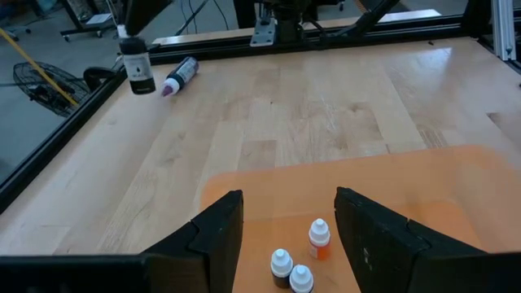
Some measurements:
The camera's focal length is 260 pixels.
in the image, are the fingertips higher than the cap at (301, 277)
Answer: Yes.
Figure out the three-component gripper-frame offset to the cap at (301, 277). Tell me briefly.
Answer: Estimate: 1.8 cm right, 9.9 cm down and 5.3 cm forward.
